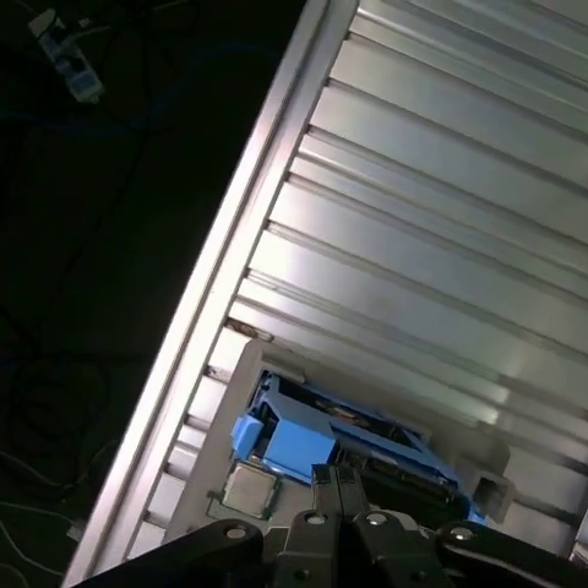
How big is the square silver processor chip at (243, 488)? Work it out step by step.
Physical size ≈ 3.5 cm
Endpoints: (226, 481), (272, 499)
Size in the image = √((272 - 226)² + (499 - 481)²) = 49 px
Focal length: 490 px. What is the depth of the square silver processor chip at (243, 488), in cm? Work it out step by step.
Depth = focal length × physical size / size in the image = 490 × 3.5 / 49 = 35.0 cm
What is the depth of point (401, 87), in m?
0.370
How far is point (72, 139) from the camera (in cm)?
117.2
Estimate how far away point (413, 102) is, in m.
0.370
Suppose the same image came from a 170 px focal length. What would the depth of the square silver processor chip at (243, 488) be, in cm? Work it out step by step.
Depth = focal length × physical size / size in the image = 170 × 3.5 / 49 = 12.1 cm
